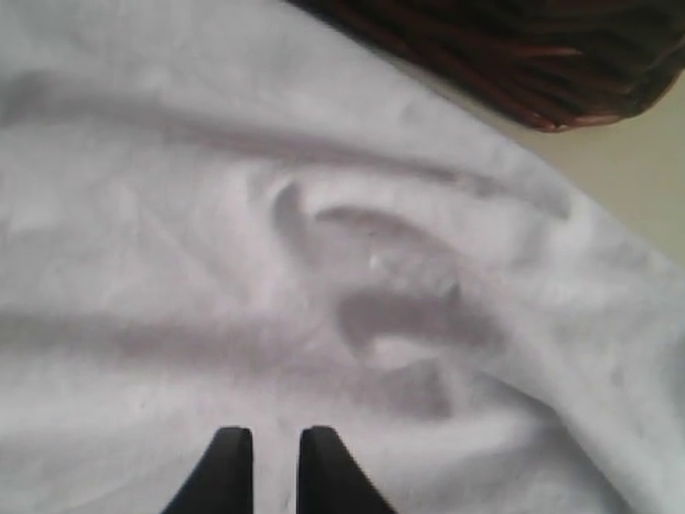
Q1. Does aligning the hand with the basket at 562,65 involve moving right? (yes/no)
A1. yes

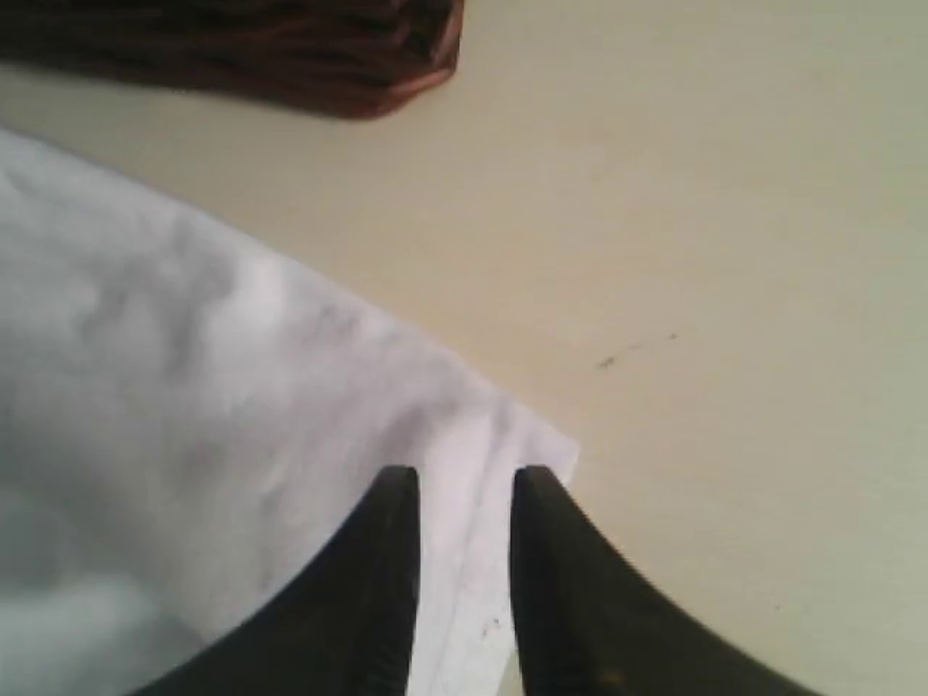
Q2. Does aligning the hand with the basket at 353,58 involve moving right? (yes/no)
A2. no

